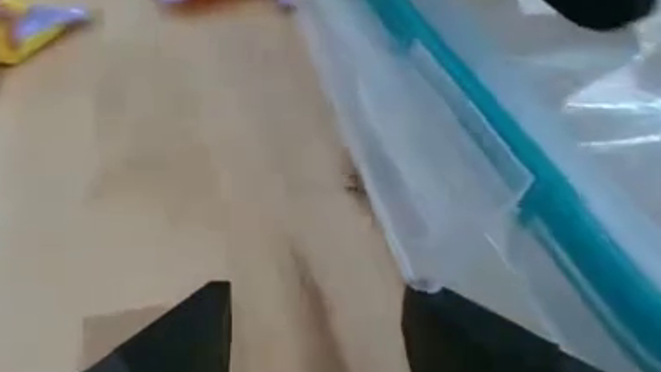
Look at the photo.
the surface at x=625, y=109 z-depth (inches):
9.6
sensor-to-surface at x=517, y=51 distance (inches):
10.9
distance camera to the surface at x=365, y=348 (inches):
6.1
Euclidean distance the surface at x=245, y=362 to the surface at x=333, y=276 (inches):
1.5
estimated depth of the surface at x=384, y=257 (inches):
7.1
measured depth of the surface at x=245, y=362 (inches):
5.9
